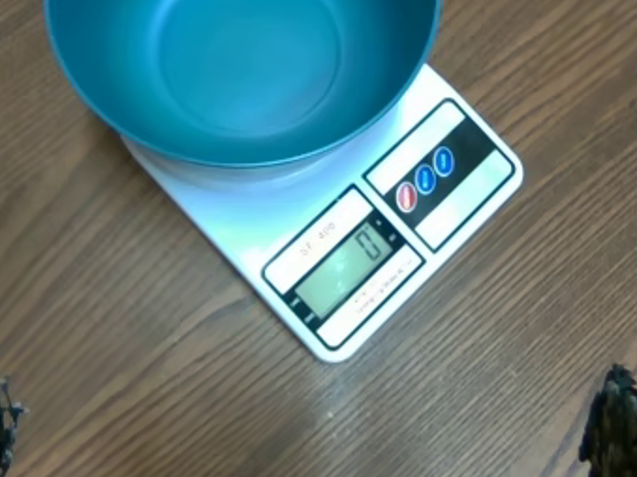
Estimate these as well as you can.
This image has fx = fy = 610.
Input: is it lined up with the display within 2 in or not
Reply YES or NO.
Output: NO.
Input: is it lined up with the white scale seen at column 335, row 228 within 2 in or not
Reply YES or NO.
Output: NO.
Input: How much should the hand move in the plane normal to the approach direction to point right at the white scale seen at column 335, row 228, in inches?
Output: Right 0.7 in and down 3.2 in.
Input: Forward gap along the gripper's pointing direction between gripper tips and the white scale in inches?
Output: About 8.0 in.
